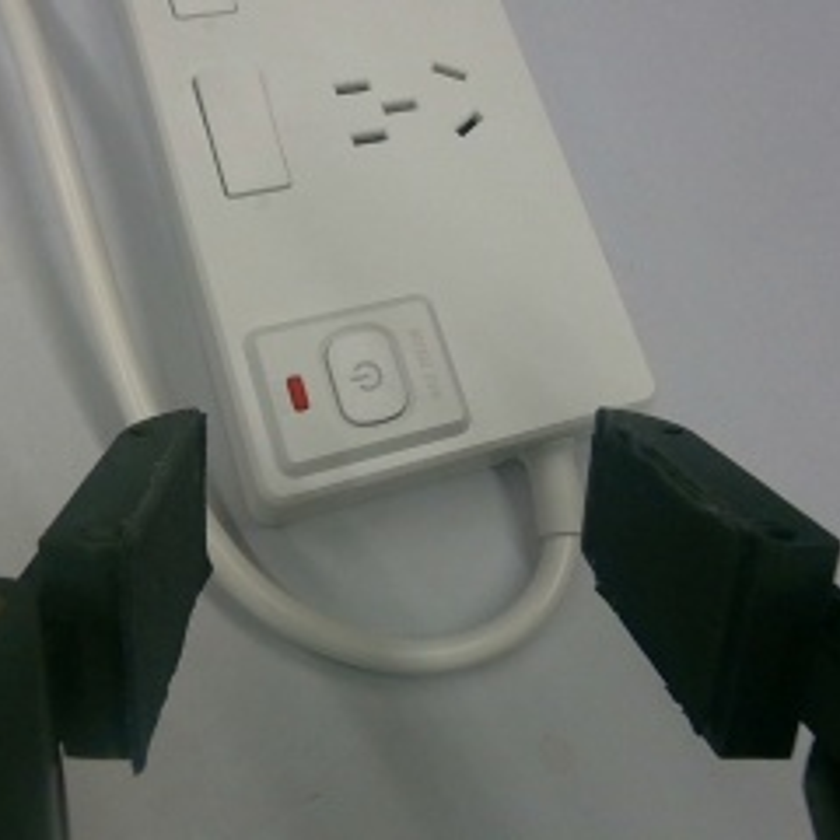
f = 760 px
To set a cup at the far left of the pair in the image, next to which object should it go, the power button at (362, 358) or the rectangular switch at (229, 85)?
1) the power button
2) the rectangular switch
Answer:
2)
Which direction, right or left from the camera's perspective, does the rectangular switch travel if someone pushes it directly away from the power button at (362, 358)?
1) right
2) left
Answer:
2)
